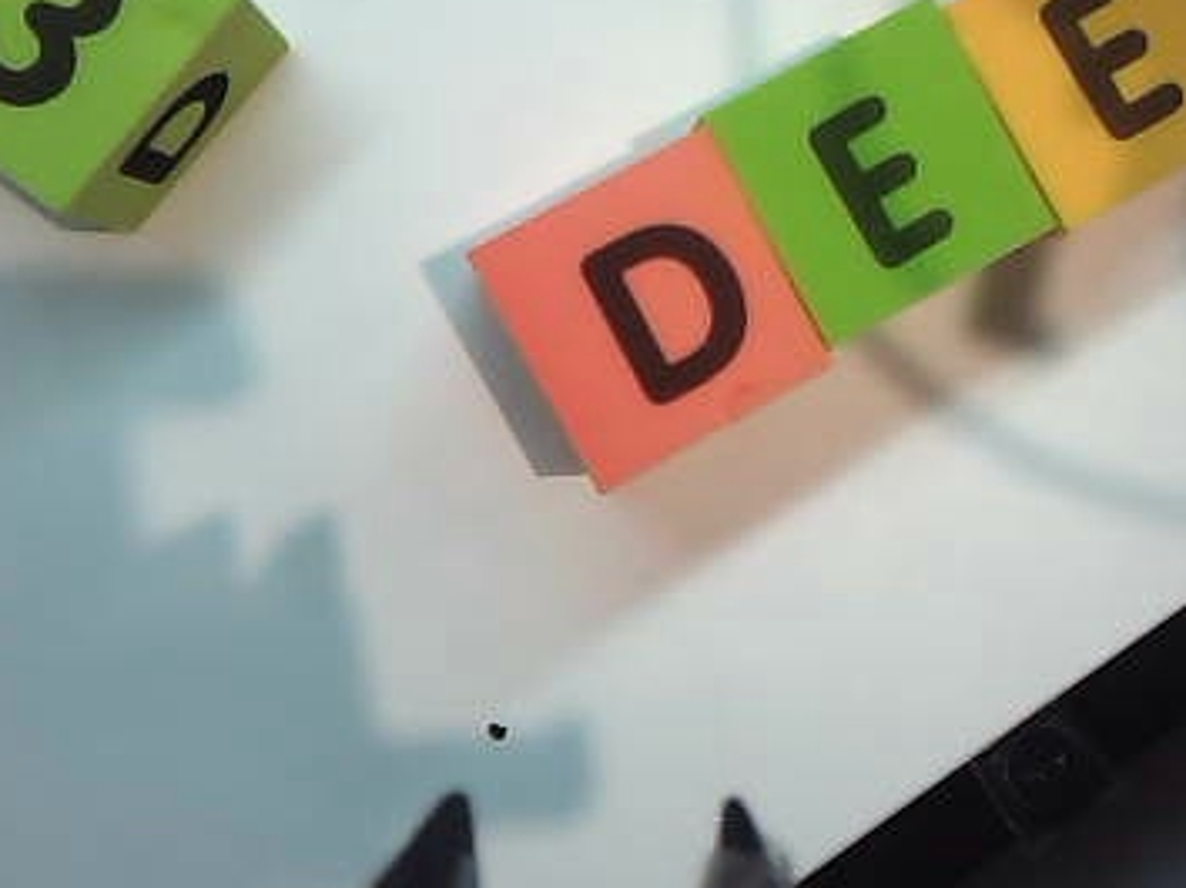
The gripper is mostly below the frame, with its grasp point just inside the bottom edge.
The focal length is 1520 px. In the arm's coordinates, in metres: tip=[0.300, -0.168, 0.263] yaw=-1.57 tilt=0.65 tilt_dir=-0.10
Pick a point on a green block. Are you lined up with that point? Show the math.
Green block: at (882, 169)
Where the gripper would land if it went straight down: (603, 575)
Error right in the image ≈ 0.049 m
Error up in the image ≈ 0.079 m
Image right, in the arm's axes = (cos(yaw), sin(yaw)) = (cos(-1.57), sin(-1.57)) = (0.001, -1.000)
Image up, in the arm's axes = (-sin(yaw), cos(yaw)) = (1.000, 0.001)
Move = error right × image right + error up × image up = 0.049 × (0.001, -1.000) + 0.079 × (1.000, 0.001) = (0.079, -0.049) m
Goal = tip + move = (0.300, -0.168) + (0.079, -0.049) = (0.379, -0.217) m
Distance to move = √(0.079² + (-0.049)²) = 0.093 m
Lined up (within 0.02 m)? 0.093 ≥ 0.02, so no
